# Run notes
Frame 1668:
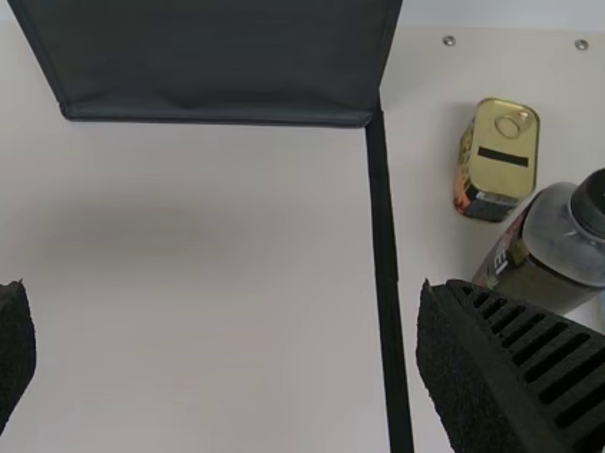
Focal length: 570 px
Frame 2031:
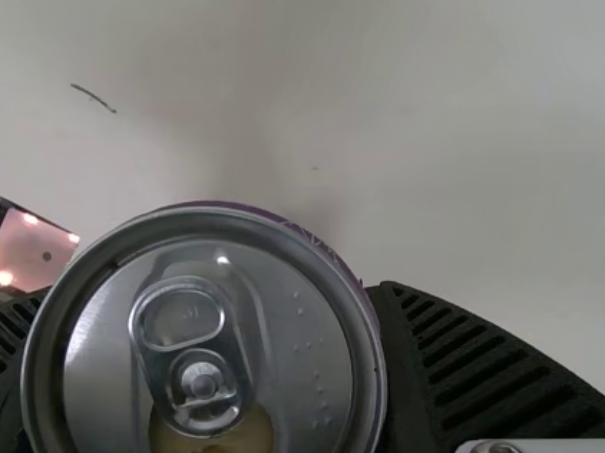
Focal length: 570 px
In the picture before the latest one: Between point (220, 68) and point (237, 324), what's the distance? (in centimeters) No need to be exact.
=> 22
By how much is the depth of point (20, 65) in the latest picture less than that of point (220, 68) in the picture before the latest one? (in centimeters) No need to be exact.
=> 25
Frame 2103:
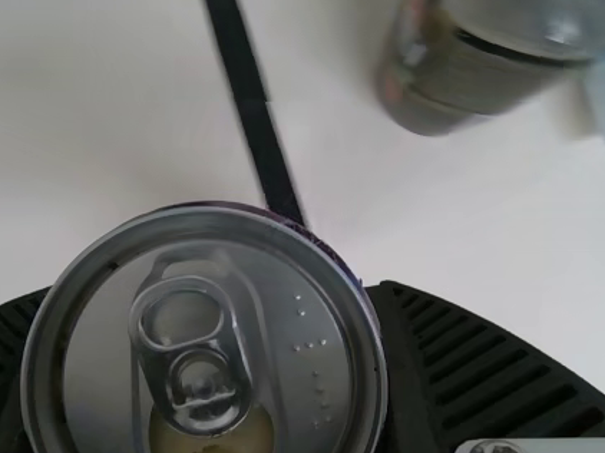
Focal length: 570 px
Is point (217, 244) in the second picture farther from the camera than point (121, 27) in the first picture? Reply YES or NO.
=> NO
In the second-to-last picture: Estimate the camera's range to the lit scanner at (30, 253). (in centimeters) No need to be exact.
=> 23
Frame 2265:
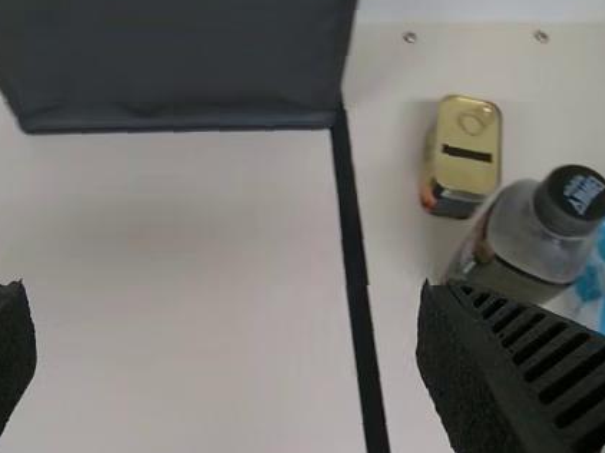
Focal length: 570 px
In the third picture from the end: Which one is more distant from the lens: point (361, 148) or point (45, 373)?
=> point (361, 148)
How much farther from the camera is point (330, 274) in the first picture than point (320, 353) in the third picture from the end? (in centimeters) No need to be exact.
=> 39
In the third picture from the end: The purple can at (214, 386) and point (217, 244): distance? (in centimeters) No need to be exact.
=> 2
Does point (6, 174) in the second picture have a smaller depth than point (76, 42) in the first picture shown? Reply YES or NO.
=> YES
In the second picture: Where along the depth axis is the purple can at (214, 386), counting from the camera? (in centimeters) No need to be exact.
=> 8
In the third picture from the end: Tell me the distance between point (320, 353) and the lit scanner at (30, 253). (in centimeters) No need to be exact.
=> 19
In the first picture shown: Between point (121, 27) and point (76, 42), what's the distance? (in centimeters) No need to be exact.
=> 4
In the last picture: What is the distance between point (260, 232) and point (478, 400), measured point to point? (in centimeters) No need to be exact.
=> 40
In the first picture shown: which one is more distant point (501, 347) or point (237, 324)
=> point (237, 324)
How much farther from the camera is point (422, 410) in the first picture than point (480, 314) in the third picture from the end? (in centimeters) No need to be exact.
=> 19
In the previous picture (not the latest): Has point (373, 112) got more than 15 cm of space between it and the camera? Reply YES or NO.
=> YES
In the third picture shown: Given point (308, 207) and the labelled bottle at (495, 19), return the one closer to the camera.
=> labelled bottle at (495, 19)
